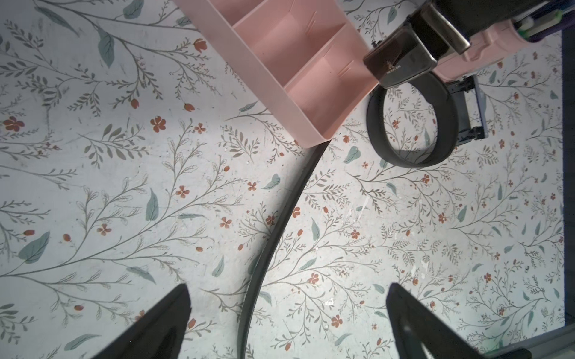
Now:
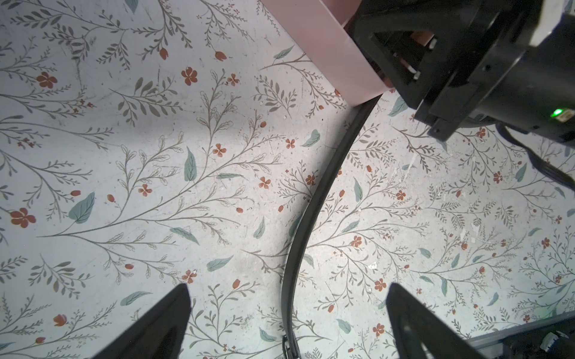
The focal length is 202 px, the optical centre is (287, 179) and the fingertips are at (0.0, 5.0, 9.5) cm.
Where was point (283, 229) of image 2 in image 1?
[242, 267]
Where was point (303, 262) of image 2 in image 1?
[260, 299]
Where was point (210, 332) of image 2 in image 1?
out of view
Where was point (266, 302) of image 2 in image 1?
[222, 342]
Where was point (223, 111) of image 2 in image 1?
[188, 155]
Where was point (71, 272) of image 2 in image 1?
[13, 315]
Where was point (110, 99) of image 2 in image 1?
[77, 142]
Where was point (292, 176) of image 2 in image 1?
[252, 217]
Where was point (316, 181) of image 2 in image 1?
[275, 220]
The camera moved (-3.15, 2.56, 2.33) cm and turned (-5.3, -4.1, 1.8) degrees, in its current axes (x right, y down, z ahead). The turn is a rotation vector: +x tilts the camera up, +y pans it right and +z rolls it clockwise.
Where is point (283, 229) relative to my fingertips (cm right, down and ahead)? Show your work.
In image 1: (242, 267)
Lens distortion: small
Corrected for the turn = (242, 267) rotated by (5.3, 4.1, -1.8) degrees = (261, 246)
Parallax in x = 261 − 283 = -22 px
Pixels from centre = 261 − 287 = -26 px
Depth = (focal length × move right − pixels from centre × move ahead) ÷ parallax = (202 × (-3.15) − (-26) × 2.33) ÷ (-22) = (-636.3 − (-60.58)) ÷ (-22) = -575.72 ÷ (-22) = 26.2 cm
Right of the camera ≈ -0.5 cm
Down from the camera ≈ 6.0 cm
From the fingertips = (right, down, depth) − fingertips = (-0.5, 6.0, 26.2) − (0.0, 5.0, 9.5) = (-0.5, 1.0, 16.7) cm
If I closed now, would that point be between the fingertips? no
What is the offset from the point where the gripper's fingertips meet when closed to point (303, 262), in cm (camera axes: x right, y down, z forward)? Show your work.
In image 1: (260, 299)
Lens distortion: small
Corrected for the turn = (260, 299) rotated by (5.3, 4.1, -1.8) degrees = (279, 275)
Parallax in x = 279 − 303 = -24 px
Pixels from centre = 279 − 287 = -8 px
Depth = (focal length × move right − pixels from centre × move ahead) ÷ parallax = (202 × (-3.15) − (-8) × 2.33) ÷ (-24) = (-636.3 − (-18.64)) ÷ (-24) = -617.66 ÷ (-24) = 25.7 cm
Right of the camera ≈ 2.1 cm
Down from the camera ≈ 9.9 cm
From the fingertips = (right, down, depth) − fingertips = (2.1, 9.9, 25.7) − (0.0, 5.0, 9.5) = (2.1, 4.9, 16.2) cm
If I closed now, would that point be between the fingertips? no
